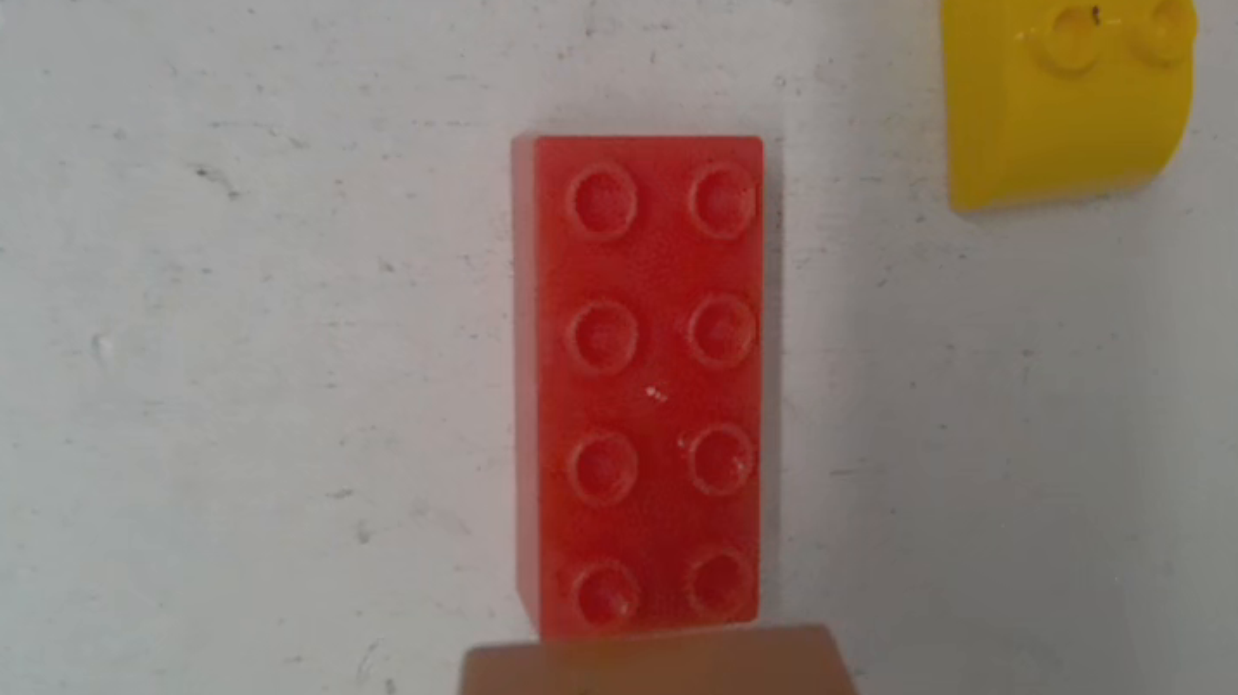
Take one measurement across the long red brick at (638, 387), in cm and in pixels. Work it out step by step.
Physical span ≈ 3.0 cm
Opposite edges: (533, 387), (765, 387)
Apparent span = 765 - 533 = 232 px
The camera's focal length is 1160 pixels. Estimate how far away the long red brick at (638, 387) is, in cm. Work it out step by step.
Distance = focal length · physical span / apparent span = 1160 · 3.0 / 232 = 15.0 cm
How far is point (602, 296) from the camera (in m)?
0.146
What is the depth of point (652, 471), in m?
0.150
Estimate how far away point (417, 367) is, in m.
0.170
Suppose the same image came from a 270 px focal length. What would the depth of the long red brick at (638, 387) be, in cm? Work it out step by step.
Distance = focal length · physical span / apparent span = 270 · 3.0 / 232 = 3.5 cm
